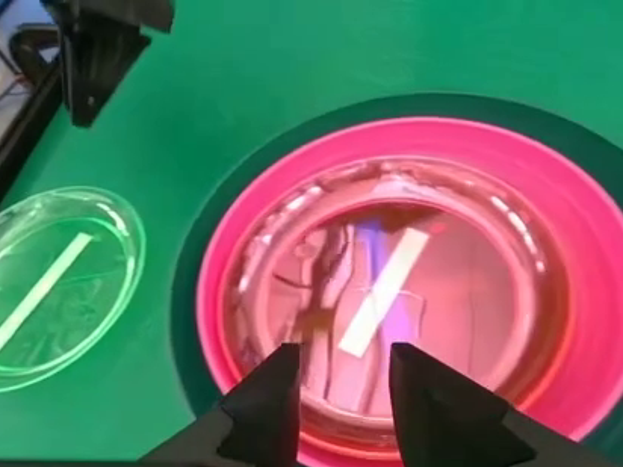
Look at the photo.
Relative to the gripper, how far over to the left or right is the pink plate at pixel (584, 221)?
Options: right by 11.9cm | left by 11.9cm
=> right by 11.9cm
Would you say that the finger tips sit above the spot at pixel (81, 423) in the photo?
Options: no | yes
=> yes
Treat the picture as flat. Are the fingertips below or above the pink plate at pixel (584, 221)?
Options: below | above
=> below
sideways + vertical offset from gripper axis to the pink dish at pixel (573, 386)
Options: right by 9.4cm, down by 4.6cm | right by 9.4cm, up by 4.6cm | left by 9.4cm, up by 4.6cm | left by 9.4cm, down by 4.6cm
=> right by 9.4cm, down by 4.6cm
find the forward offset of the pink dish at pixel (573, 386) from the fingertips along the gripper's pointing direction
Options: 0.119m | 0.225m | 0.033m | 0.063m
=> 0.063m
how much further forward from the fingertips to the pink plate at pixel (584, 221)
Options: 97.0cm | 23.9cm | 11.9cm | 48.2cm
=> 11.9cm
